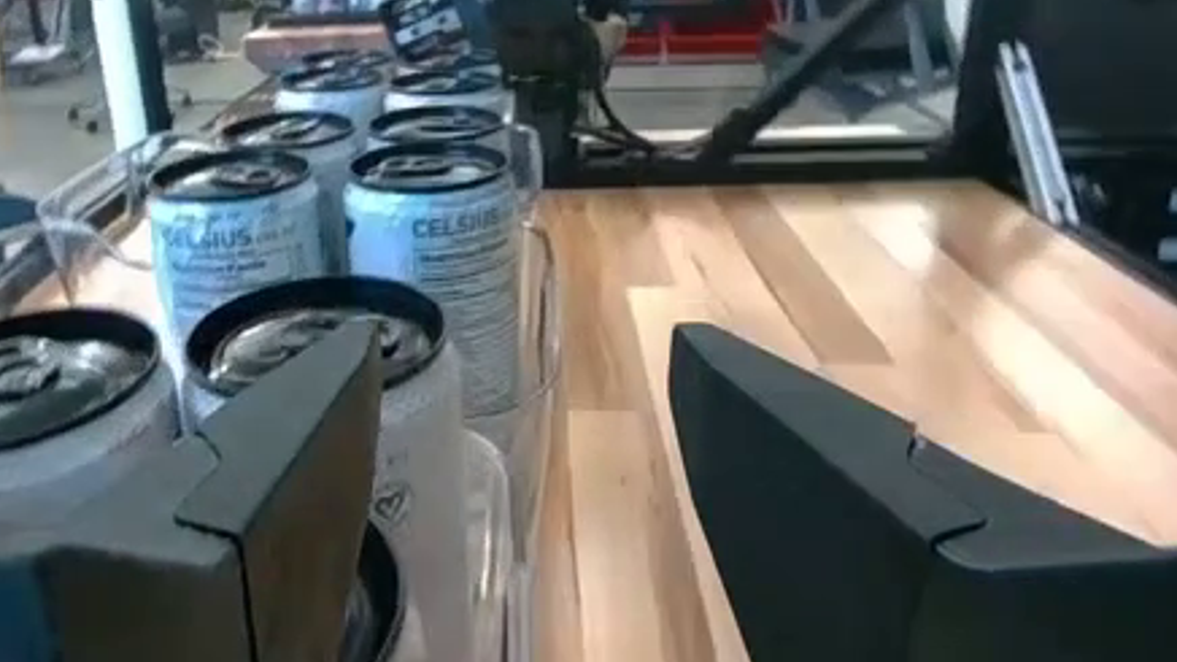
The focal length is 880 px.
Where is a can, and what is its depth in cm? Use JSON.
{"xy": [233, 209], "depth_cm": 27.0}
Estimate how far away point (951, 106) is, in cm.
74.8
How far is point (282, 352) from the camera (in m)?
0.177
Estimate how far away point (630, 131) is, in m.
0.784
